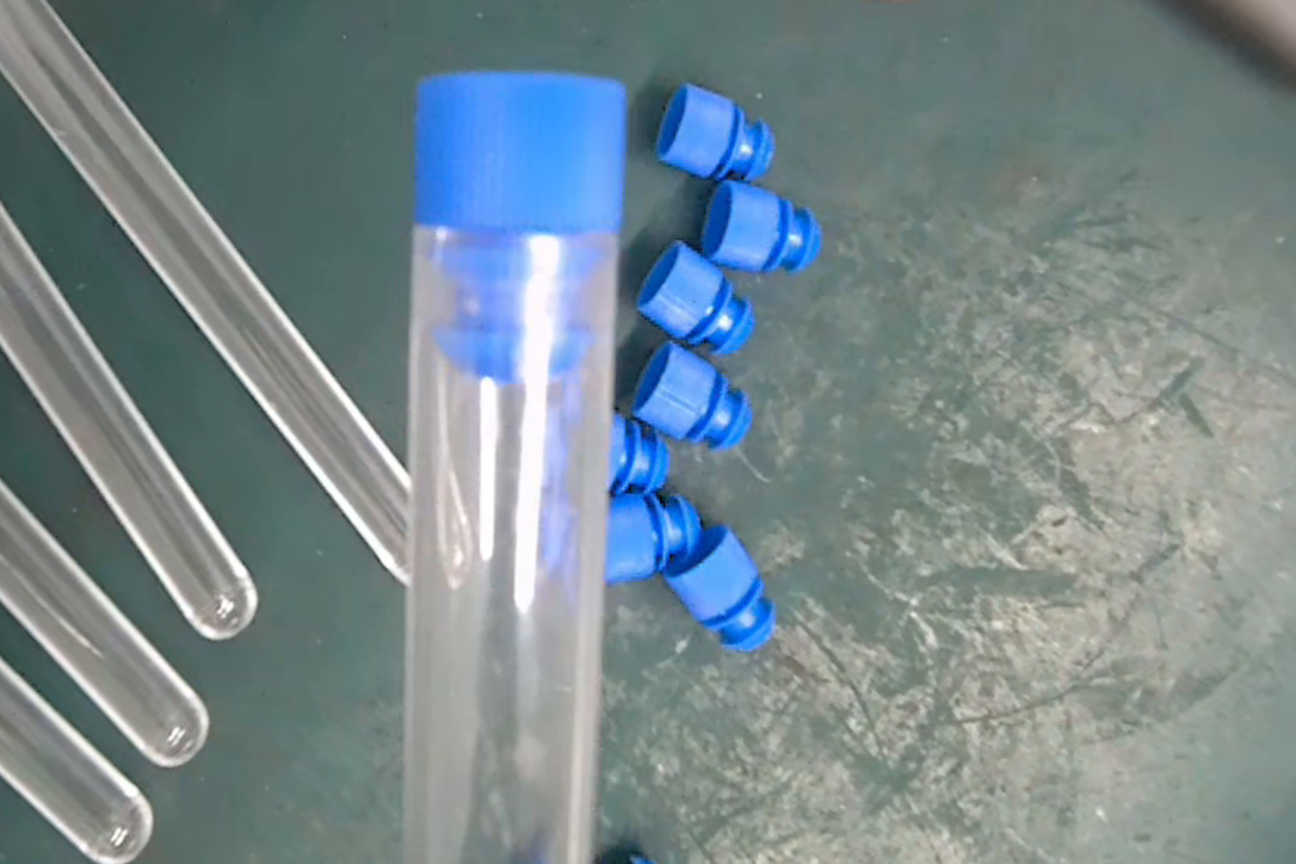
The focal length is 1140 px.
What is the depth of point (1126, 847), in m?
0.228
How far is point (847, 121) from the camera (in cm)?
23.2
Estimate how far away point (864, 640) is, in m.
0.227
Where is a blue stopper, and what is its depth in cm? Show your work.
Location: (522, 150)
Opposite edges: (416, 150), (625, 157)
Apparent size = √((625 − 416)² + (157 − 150)²) = 209 px
Physical size ≈ 1.5 cm
Depth = focal length × physical size / apparent size = 1140 × 1.5 / 209 = 8.2 cm
